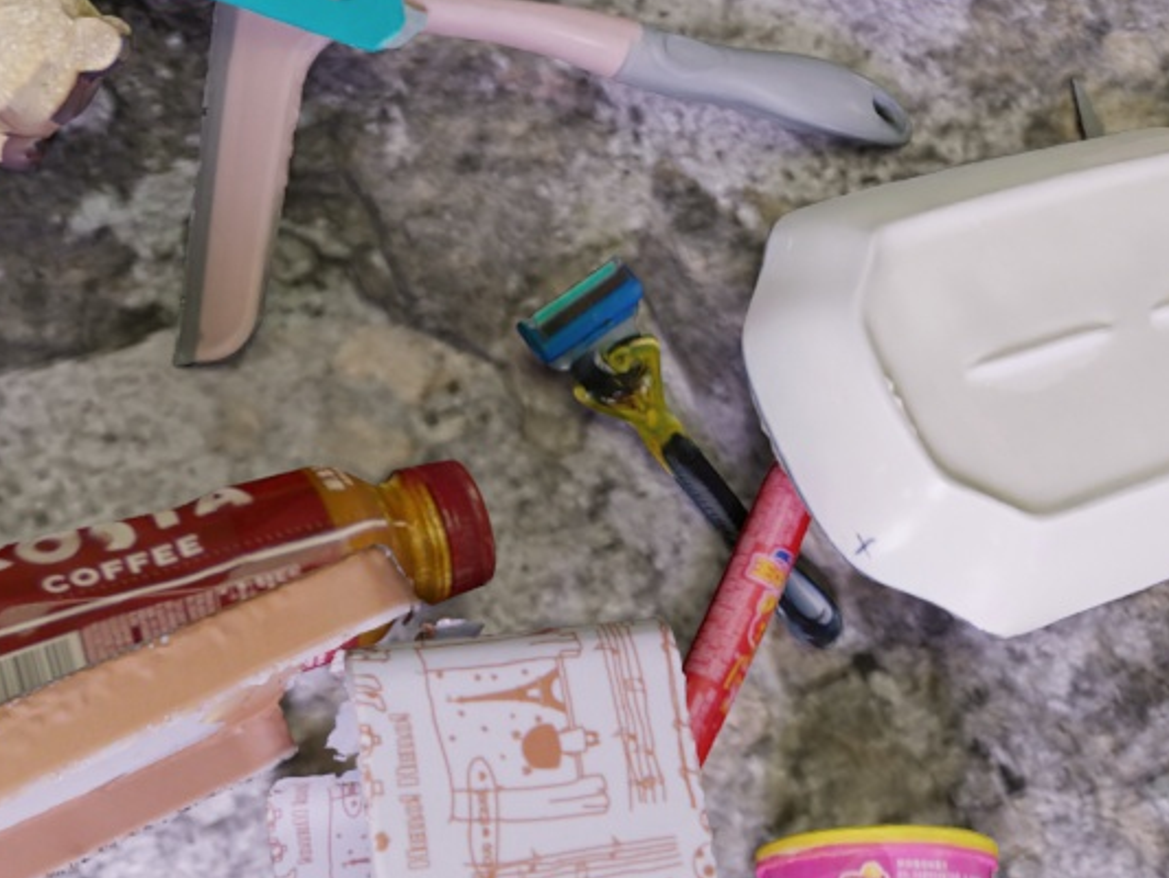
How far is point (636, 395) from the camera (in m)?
0.635
